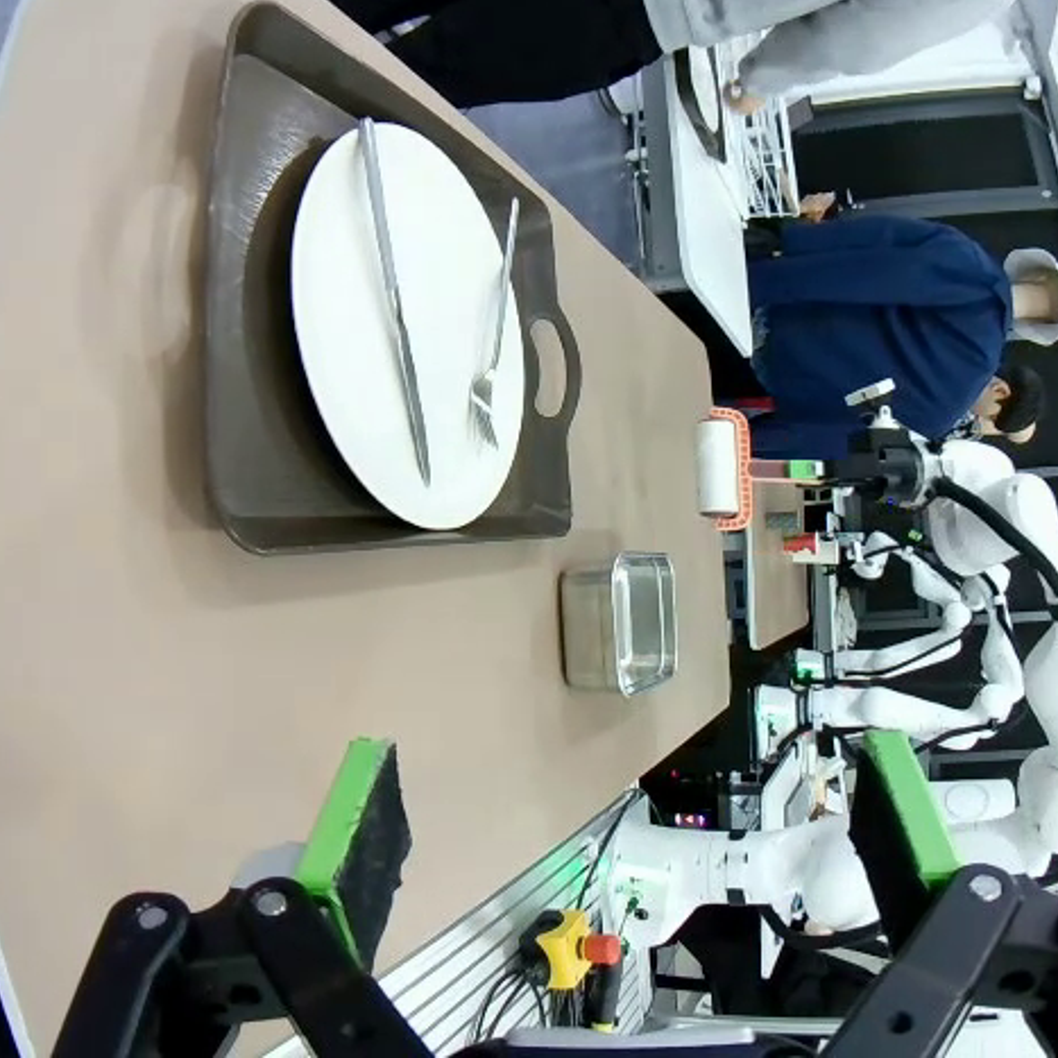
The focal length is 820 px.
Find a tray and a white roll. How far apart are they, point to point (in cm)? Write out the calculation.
Tray: at (295, 94), depth ≈ 40.0 cm
White roll: at (719, 481), depth ≈ 87.3 cm
Difference across the image ≈ 35.3 cm
Depth difference = 87.3 − 40.0 = 47.3 cm
Total distance = √(difference across the image² + depth difference²) = √(35.3² + 47.3²) = 59.0 cm
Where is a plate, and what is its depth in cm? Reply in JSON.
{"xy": [447, 243], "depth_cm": 52.8}
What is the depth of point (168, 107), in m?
0.314
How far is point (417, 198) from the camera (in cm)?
49.3
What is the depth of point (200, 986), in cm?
8.7
